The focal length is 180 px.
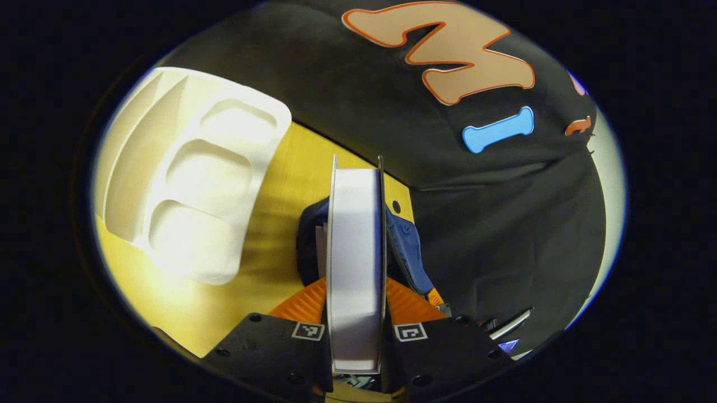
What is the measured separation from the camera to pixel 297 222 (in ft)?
1.132

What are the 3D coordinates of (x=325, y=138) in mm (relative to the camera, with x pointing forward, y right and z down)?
(455, -89, -209)

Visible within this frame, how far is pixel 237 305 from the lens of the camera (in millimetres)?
205

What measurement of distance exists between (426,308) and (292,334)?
77 mm

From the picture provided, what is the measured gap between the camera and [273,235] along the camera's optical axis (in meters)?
0.300

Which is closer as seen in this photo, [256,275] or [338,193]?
[338,193]

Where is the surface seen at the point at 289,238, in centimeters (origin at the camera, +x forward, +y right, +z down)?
(32.4, -13.3, 7.2)

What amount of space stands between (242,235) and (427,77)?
1.390ft

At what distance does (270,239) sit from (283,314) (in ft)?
0.807

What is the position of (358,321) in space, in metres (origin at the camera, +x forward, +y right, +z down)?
(0.092, 0.000, 0.084)

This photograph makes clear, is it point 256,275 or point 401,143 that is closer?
point 256,275

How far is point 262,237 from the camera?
285 mm

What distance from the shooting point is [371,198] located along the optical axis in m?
0.129

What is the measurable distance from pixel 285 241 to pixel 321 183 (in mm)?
180

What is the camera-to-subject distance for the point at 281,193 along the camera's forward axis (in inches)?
13.12

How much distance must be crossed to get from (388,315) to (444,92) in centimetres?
44.2

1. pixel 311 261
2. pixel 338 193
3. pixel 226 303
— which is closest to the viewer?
pixel 338 193

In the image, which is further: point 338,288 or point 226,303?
point 226,303

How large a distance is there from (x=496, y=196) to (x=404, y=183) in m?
0.410

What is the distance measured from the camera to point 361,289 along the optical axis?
10.3 cm

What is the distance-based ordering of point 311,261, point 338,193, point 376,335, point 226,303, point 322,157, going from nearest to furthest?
1. point 376,335
2. point 338,193
3. point 226,303
4. point 311,261
5. point 322,157

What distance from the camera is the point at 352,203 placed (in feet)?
0.417

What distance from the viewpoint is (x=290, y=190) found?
351 mm
